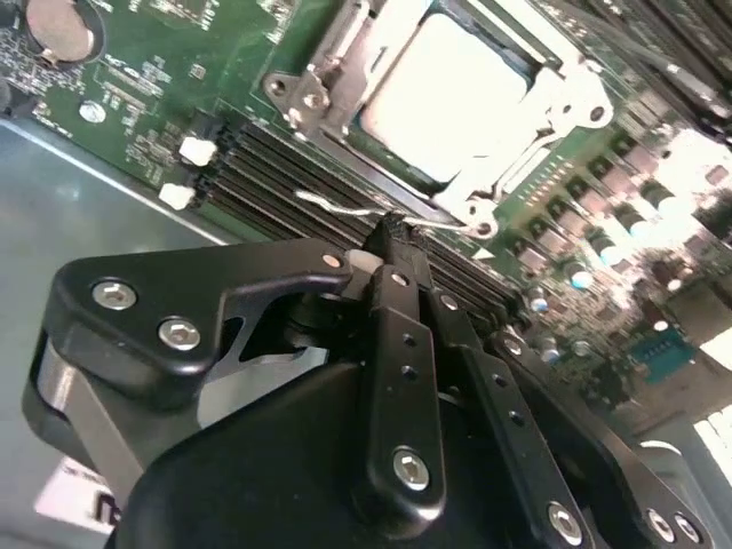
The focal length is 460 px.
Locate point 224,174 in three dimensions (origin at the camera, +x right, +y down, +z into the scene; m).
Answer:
(-0.052, -0.037, 0.170)

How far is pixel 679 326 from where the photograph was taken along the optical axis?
0.19 meters

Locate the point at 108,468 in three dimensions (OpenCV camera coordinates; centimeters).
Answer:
(-3.7, 2.8, 6.5)

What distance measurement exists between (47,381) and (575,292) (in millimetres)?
191

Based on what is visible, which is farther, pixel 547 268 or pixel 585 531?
pixel 547 268

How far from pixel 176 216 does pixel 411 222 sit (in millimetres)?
93

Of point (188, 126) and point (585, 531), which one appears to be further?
point (188, 126)

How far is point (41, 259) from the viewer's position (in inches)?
7.91

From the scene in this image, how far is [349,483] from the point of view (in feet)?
0.21

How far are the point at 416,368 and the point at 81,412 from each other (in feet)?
0.18

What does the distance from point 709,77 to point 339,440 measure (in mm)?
161

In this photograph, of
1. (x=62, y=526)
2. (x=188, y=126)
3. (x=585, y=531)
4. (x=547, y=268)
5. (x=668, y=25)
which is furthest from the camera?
(x=547, y=268)

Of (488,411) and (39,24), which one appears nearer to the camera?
(488,411)

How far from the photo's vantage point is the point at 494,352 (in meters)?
0.11

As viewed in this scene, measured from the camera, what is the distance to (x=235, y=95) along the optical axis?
157 millimetres

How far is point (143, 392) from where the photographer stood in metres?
0.07

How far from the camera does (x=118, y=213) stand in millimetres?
171

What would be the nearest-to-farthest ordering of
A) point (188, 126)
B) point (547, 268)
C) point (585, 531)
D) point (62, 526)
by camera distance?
point (585, 531)
point (62, 526)
point (188, 126)
point (547, 268)

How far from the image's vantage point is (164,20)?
0.474 feet

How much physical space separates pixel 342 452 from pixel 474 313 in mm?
146

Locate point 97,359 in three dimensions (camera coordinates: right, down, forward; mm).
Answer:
(-39, 13, 66)

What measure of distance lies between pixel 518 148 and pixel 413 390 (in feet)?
0.36

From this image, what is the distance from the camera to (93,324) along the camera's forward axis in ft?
0.21
